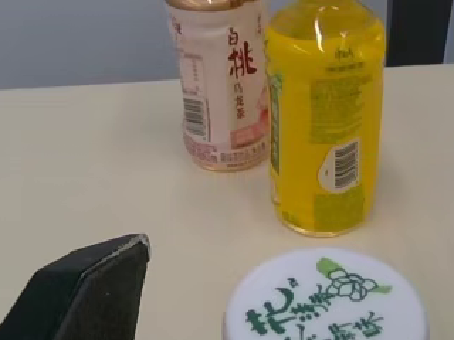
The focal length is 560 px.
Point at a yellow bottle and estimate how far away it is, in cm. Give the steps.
Pixel: (324, 41)
Edge pixels: (270, 87), (382, 87)
Size in pixels = 382 - 270 = 112 px
Physical size: about 5.6 cm
Depth = focal length * physical size / size in pixels = 560 * 5.6 / 112 = 28.0 cm
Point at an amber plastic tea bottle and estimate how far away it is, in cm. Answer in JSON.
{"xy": [216, 0], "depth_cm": 31.2}
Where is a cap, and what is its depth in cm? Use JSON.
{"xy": [327, 329], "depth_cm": 7.5}
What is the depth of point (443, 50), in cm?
65.0
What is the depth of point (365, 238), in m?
0.32
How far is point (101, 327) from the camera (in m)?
0.07
